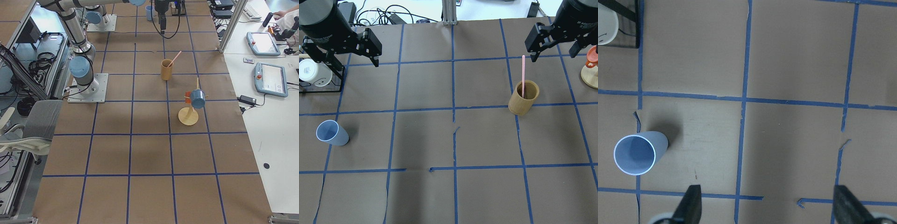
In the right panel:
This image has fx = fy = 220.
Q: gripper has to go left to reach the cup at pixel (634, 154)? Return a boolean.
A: True
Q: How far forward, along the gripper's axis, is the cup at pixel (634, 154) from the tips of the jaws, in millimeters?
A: 293 millimeters
